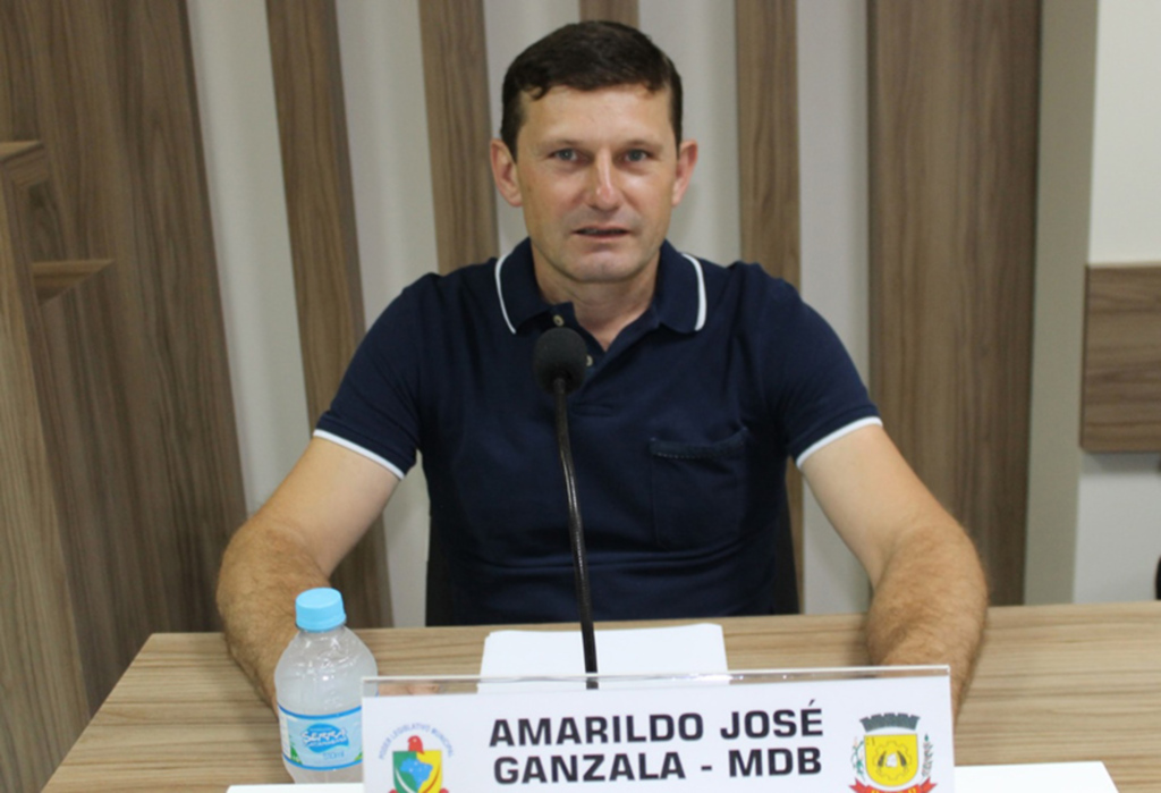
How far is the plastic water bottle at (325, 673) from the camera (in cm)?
86.8
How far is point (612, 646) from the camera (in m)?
1.10
